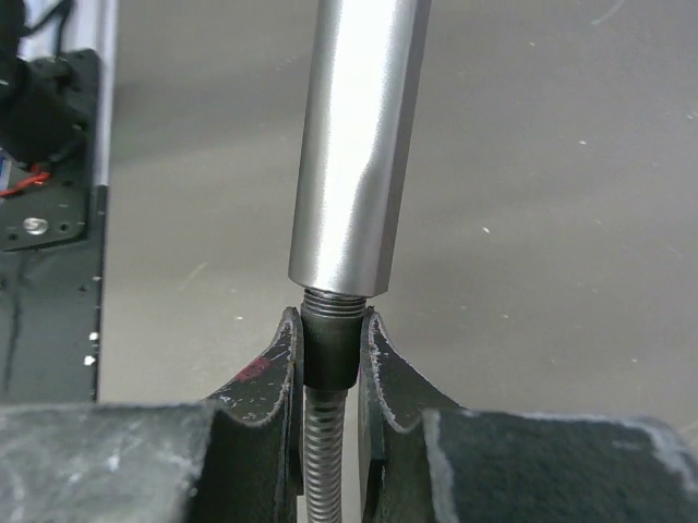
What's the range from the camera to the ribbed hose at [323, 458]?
Estimated at 13.6 centimeters.
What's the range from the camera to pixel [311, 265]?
Estimated at 12.7 centimeters.
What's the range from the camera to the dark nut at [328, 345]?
Estimated at 13.0 centimeters.
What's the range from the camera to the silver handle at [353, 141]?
Estimated at 12.2 centimeters.
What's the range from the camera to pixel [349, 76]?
Estimated at 12.0 centimeters.
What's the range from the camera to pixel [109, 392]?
Estimated at 28.8 centimeters.
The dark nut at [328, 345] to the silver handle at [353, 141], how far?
6.1 centimeters
